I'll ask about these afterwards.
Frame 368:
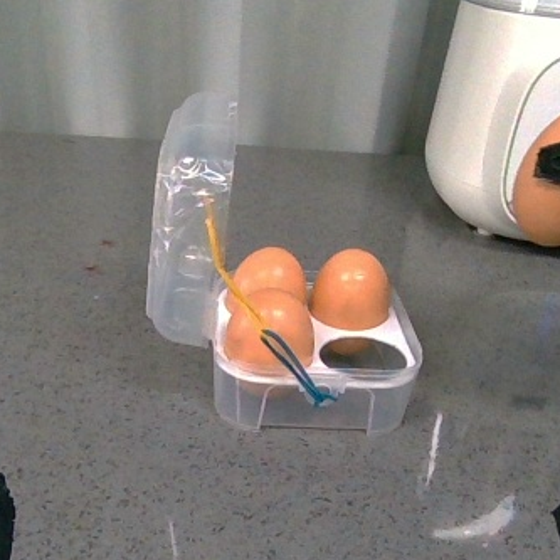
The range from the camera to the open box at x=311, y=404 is 313 mm.
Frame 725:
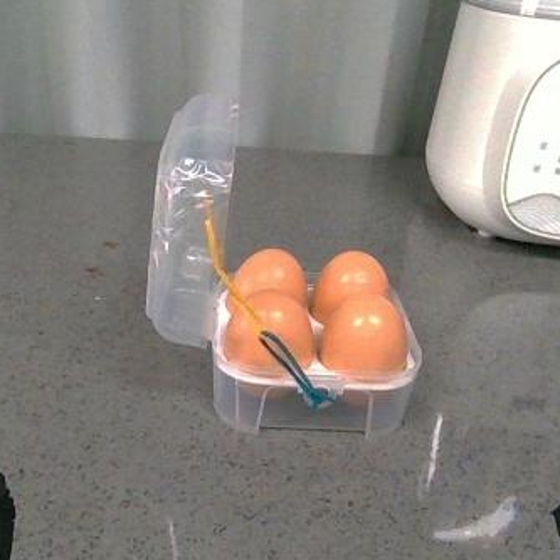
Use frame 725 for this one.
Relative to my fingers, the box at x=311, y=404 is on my right.
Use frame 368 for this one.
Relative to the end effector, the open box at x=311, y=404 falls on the right.
